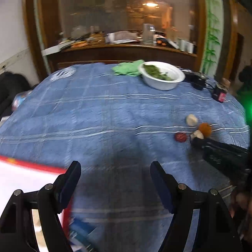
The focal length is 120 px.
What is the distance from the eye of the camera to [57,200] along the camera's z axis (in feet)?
0.184

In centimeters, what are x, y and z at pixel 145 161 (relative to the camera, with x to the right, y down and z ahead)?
(3.0, 5.4, 17.8)

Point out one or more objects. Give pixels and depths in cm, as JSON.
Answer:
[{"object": "green cloth", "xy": [126, 68], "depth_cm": 41.9}]

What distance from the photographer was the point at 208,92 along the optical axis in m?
0.357

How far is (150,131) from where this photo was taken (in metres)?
0.219

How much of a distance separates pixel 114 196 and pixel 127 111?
16.4 centimetres

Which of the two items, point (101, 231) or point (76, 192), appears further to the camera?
point (76, 192)

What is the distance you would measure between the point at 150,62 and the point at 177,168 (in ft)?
1.115

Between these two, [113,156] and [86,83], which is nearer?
[113,156]

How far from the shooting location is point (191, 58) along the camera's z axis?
0.558m

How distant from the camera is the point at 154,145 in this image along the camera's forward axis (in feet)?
0.651

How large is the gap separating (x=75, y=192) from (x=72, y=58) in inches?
34.30

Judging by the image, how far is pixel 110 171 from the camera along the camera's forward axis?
16.6 cm

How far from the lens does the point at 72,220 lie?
10.9 cm

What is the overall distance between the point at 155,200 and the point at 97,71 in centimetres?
45.5

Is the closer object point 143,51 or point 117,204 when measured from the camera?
point 117,204

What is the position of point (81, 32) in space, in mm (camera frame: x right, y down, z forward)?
(-348, -789, 723)

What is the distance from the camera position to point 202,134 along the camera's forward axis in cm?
19.4
